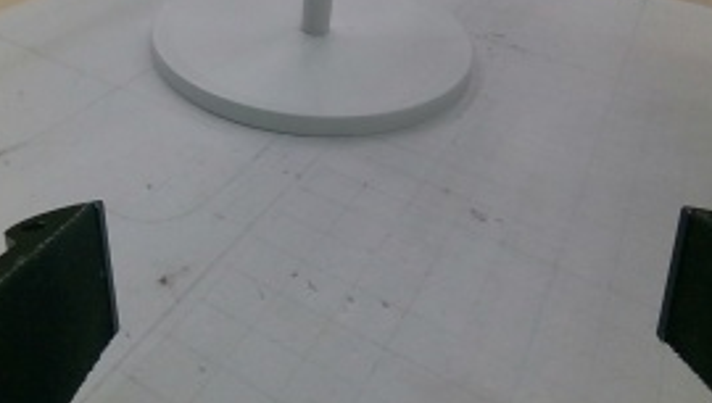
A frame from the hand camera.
Of the two, the point at (370, 256) and the point at (692, 90), the farther is the point at (692, 90).
Of the point at (141, 106) and the point at (317, 330), the one in front from the camera's view is the point at (317, 330).
Going straight from the point at (373, 22) to the point at (317, 330) covers 249 mm.
Out of the point at (191, 117) and the point at (373, 22), the one further from the camera is the point at (373, 22).
The distance between the camera and the point at (112, 206) comes out to 250 mm.
